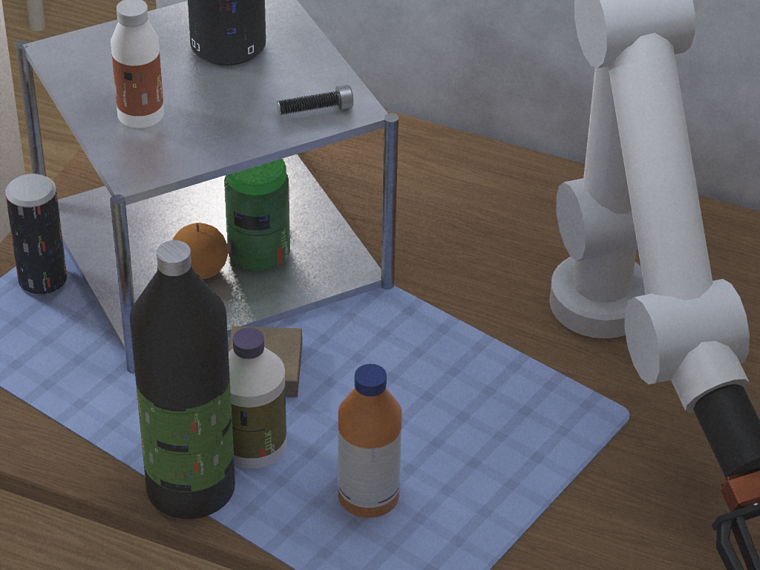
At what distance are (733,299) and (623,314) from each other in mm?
278

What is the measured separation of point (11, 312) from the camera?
2.17 m

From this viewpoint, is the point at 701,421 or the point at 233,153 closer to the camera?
the point at 701,421

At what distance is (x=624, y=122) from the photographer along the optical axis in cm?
190.8

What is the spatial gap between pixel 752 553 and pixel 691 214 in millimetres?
322

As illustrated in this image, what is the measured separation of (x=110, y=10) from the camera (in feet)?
12.01

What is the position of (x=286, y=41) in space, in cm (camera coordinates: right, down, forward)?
(-10.0, -26.0, 214.7)

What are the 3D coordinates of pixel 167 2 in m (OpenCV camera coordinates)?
(-0.262, -0.348, 2.485)

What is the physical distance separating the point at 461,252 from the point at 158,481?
19.47 inches

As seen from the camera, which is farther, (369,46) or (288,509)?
(369,46)

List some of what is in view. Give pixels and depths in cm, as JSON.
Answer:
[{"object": "jar", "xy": [258, 216], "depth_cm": 214.9}, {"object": "bottle", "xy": [136, 67], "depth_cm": 198.3}]

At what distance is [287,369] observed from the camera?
6.822 ft

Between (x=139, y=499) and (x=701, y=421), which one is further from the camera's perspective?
(x=139, y=499)

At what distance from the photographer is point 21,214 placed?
210.9 centimetres

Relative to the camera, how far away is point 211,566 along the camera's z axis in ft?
8.93

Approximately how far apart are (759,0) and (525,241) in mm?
372

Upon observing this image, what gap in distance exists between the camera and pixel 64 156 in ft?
11.00

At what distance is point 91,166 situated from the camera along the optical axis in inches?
92.79
